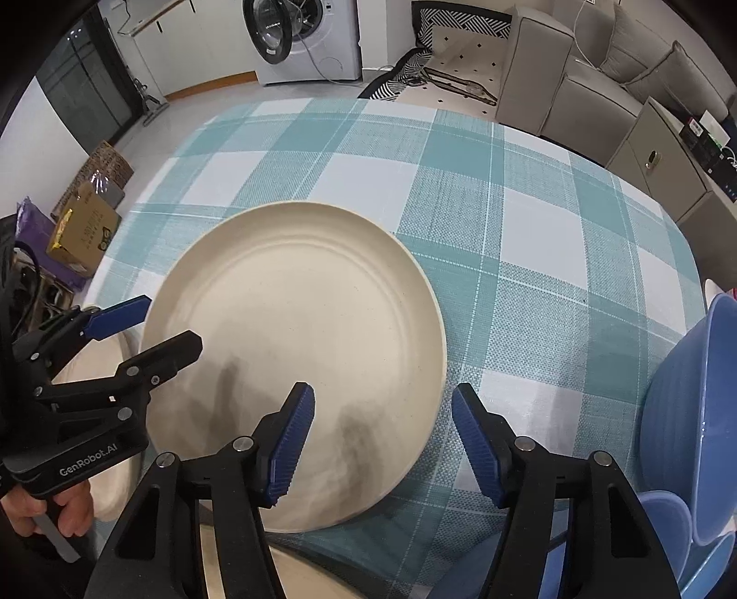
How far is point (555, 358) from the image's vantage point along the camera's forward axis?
0.157 meters

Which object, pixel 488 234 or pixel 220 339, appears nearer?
pixel 220 339

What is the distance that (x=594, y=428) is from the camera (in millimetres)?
140

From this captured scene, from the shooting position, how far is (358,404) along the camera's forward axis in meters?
0.151

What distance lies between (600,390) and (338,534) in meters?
0.194

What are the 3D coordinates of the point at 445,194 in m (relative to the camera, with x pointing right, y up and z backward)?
(0.049, 0.096, -0.199)

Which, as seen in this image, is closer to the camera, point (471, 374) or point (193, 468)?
point (193, 468)

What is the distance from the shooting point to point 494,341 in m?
0.163

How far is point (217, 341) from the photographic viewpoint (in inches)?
6.50

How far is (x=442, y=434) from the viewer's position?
14.7 centimetres

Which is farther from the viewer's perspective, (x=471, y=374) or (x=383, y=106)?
(x=383, y=106)

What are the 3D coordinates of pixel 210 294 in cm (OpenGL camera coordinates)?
(-12.1, 1.7, -17.2)

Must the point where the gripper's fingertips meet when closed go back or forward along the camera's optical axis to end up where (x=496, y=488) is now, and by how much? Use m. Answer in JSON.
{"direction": "back", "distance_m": 0.068}

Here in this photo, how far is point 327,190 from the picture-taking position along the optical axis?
20.5 centimetres

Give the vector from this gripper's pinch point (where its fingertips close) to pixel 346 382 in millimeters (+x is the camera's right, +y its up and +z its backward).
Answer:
(-21, 1, -26)

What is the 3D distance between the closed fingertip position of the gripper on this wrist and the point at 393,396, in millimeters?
20

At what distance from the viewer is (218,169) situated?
22.7 cm

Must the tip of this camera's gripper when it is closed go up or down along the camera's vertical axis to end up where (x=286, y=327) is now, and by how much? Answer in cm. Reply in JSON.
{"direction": "up", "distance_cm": 3.1}

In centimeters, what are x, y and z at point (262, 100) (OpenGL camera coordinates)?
(-61.2, 112.4, -102.9)

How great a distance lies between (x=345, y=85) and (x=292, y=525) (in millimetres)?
1536

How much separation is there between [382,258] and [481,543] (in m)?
0.183

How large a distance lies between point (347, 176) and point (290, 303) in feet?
0.383

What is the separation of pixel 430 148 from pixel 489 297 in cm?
14.9

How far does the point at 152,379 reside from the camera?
0.339 ft

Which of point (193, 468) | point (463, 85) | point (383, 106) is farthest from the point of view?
point (463, 85)

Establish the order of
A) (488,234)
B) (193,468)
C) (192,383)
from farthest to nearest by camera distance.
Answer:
1. (488,234)
2. (192,383)
3. (193,468)

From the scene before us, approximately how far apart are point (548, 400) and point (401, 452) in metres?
0.098
